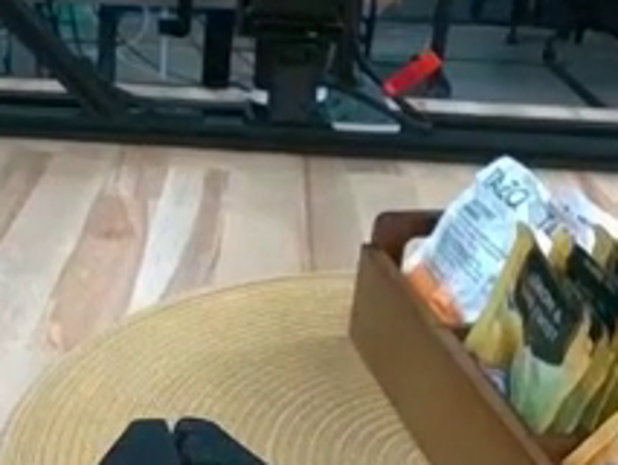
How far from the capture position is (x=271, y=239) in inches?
23.36

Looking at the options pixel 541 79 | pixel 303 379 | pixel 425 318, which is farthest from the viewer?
pixel 541 79

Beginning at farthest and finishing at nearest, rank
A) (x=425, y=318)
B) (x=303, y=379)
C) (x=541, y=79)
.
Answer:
(x=541, y=79)
(x=303, y=379)
(x=425, y=318)

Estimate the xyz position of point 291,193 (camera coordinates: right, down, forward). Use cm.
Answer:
(-1.5, -2.7, 67.0)

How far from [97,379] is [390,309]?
0.442ft

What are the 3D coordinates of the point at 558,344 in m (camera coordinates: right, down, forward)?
(0.081, 0.038, 0.340)

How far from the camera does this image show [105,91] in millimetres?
733

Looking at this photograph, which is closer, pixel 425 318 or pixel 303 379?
pixel 425 318

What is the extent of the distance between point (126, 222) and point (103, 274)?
0.083 meters

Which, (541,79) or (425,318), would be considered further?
(541,79)

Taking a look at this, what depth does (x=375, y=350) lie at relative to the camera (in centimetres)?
44.8

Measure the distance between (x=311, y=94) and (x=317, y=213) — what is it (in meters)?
0.147

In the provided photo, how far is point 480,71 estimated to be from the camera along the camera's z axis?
487.4cm

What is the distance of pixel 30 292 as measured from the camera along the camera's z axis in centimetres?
49.1

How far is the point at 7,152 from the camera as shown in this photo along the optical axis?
2.292 ft

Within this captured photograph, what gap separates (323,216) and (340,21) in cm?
17.1

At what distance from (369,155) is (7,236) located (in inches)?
12.28

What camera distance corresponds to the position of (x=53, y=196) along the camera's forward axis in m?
0.629

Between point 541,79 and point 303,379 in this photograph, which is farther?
point 541,79

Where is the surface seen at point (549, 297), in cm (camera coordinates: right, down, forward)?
(8.1, 2.3, 35.3)

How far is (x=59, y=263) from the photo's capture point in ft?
1.740

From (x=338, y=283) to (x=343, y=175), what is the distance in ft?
0.631

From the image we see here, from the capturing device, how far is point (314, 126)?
75.7 cm
